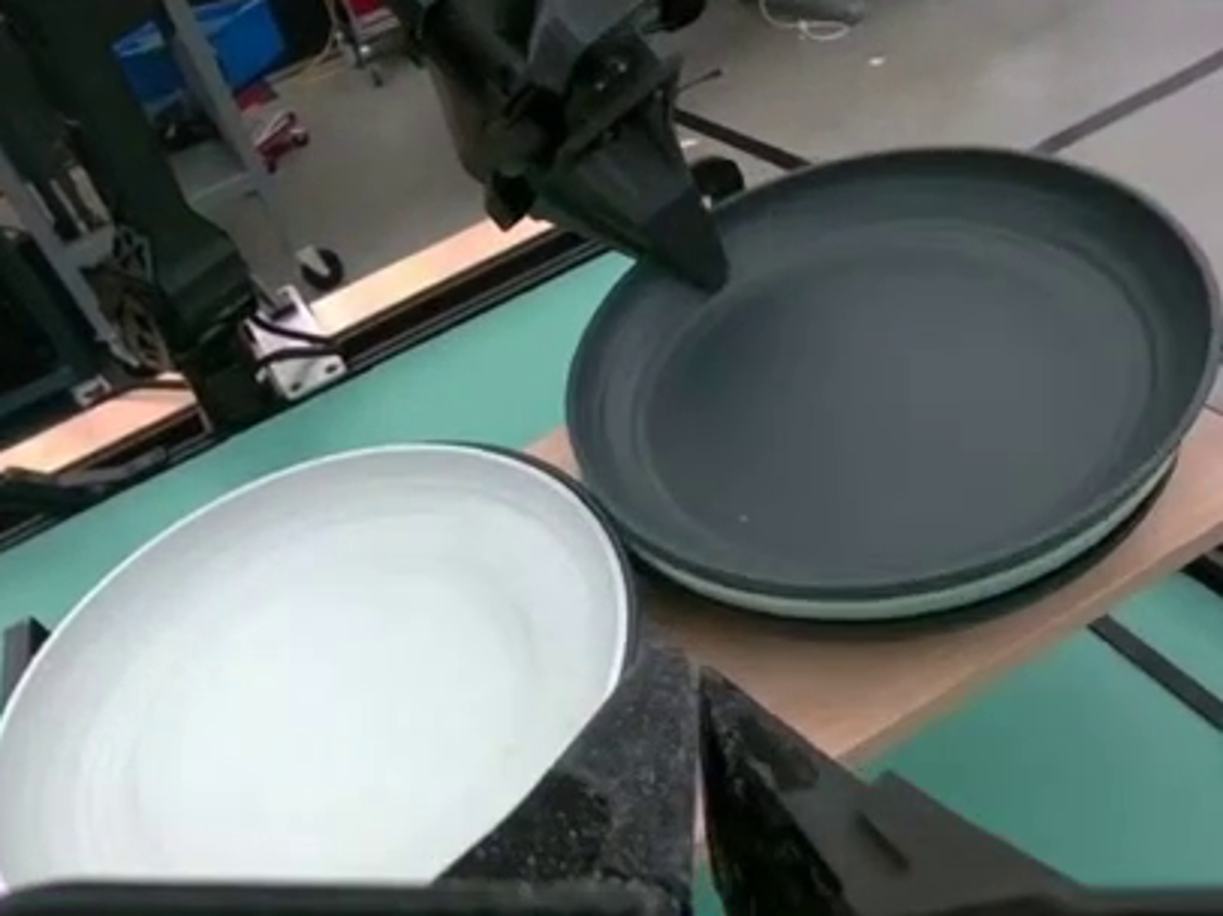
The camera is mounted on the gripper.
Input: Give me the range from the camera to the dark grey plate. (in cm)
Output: 31.6 centimetres
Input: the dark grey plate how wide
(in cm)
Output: 18.8 centimetres
